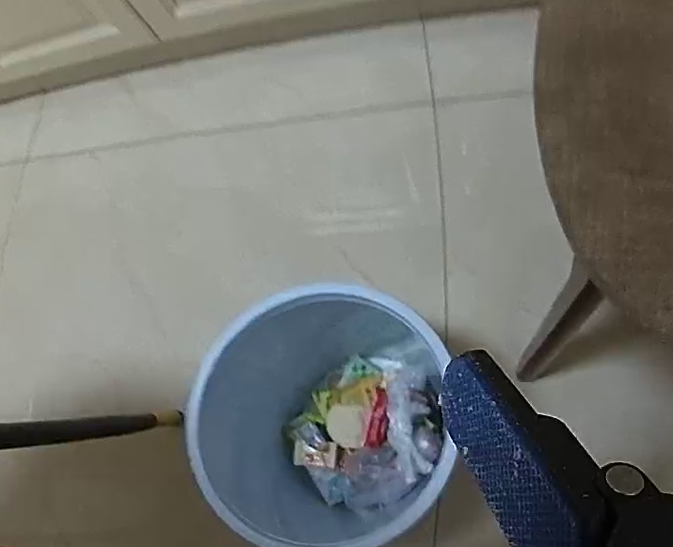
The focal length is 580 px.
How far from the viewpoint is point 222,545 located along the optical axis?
73.3 cm

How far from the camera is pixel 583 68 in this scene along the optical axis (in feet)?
1.13

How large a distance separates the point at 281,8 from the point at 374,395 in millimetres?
600

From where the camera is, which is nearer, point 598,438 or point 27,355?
point 598,438

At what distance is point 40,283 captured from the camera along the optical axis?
919 millimetres

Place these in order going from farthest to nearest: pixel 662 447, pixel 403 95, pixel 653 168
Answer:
pixel 403 95 > pixel 662 447 > pixel 653 168

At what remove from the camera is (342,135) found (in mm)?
882

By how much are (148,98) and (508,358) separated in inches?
29.84

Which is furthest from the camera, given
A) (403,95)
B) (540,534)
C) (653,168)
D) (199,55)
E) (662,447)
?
(199,55)

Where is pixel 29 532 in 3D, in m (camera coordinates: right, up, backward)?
(-0.463, -0.442, -0.784)

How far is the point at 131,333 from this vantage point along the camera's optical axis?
2.812 ft

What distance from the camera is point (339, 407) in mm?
719

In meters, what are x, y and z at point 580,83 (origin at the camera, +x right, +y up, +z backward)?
(0.164, 0.114, -0.342)

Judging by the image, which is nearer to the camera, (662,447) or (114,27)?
(662,447)

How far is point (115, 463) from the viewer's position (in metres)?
0.80

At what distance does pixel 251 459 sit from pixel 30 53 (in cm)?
84.2

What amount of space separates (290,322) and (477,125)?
444 millimetres

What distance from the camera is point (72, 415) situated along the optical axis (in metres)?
0.83

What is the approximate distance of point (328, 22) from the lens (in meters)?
0.90

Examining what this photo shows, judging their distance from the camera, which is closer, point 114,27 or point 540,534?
point 540,534

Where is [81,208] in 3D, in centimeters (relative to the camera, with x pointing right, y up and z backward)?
(-44.6, 11.0, -94.9)

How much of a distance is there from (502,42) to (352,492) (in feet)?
2.28

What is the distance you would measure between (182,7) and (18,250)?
0.54 m
